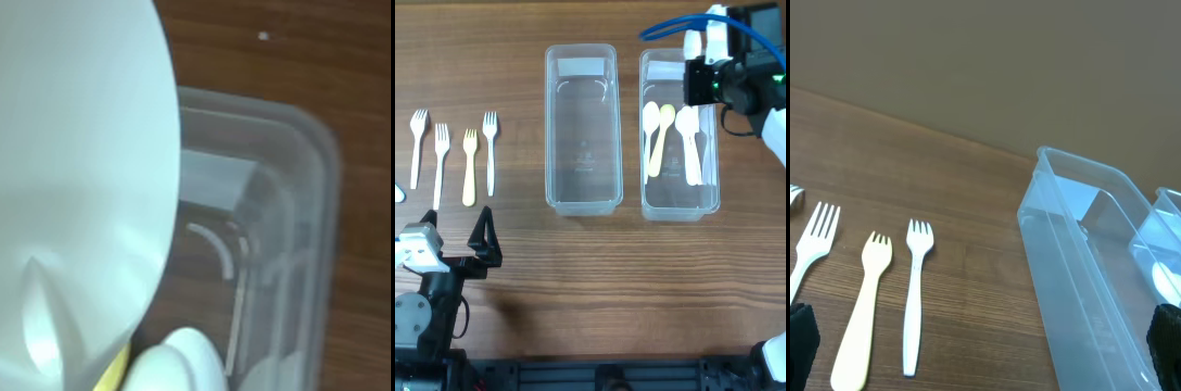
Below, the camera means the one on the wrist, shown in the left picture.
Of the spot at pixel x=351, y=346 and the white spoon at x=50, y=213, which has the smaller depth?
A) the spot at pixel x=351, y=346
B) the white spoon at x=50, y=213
B
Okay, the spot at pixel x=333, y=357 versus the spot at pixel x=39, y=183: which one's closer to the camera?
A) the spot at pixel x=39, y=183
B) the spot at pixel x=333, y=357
A
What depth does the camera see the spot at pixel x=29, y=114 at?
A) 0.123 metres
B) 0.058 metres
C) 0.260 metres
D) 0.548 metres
A
